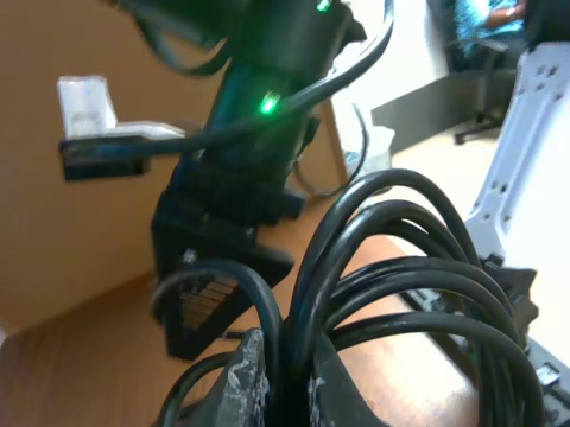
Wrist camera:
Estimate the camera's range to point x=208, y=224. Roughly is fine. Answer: 0.18 meters
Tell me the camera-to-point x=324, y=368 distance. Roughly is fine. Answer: 0.07 meters
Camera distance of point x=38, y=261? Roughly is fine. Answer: 0.81 meters
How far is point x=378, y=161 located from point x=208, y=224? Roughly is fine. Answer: 2.21 meters
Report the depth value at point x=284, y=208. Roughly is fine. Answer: 0.19 meters
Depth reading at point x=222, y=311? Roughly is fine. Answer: 0.19 meters
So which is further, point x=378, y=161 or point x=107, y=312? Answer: Point x=378, y=161
